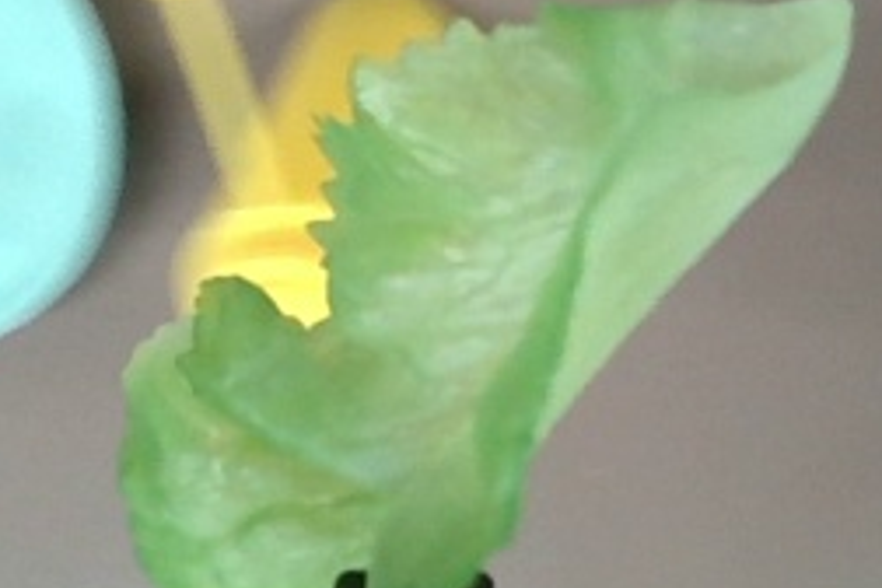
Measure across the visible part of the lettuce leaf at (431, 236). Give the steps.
True span ≈ 3.8 cm
Endpoints: (327, 153), (597, 370)
Span in pixels = √((597 - 327)² + (370 - 153)²) = 346 px
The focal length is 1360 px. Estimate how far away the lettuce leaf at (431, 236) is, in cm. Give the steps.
Distance = focal length × true span / span in pixels = 1360 × 3.8 / 346 = 14.9 cm
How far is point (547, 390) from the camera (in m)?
0.142
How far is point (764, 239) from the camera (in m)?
0.445
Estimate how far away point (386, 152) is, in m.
0.141
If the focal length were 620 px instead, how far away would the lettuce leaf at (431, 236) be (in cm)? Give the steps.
Distance = focal length × true span / span in pixels = 620 × 3.8 / 346 = 6.8 cm
